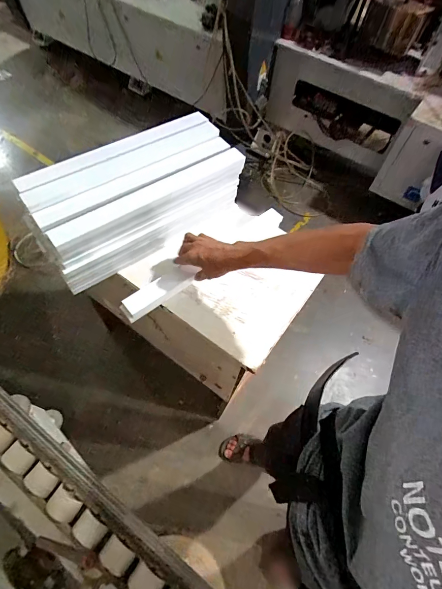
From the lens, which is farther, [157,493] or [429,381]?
[157,493]

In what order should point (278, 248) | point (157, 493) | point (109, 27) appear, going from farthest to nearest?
point (109, 27) > point (157, 493) > point (278, 248)

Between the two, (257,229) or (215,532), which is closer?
(257,229)

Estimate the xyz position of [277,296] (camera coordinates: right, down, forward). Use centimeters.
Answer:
(12.8, 0.5, 71.0)

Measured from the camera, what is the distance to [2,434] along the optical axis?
0.40 metres

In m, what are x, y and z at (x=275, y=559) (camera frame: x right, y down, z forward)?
(0.178, 0.863, 1.024)

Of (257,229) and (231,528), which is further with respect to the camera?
(231,528)

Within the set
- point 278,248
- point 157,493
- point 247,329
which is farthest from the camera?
point 157,493

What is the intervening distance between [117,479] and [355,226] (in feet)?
3.81

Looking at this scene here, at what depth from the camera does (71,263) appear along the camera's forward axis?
610 mm

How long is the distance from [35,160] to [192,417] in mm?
2005

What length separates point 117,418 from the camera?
1241 mm

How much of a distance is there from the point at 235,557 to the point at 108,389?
73.3 centimetres

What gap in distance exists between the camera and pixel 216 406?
129.2 cm

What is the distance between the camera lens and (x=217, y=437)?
125.1 centimetres

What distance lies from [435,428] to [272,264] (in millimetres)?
353

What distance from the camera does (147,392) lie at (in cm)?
128.2

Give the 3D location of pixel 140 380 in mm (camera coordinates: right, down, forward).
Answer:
(-329, 351, 1291)

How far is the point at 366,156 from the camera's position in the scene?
1.68 metres

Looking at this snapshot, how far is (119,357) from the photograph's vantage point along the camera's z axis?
4.297ft

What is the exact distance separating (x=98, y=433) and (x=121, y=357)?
0.30m

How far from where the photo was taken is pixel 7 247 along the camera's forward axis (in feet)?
5.08

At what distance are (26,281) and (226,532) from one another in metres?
1.31
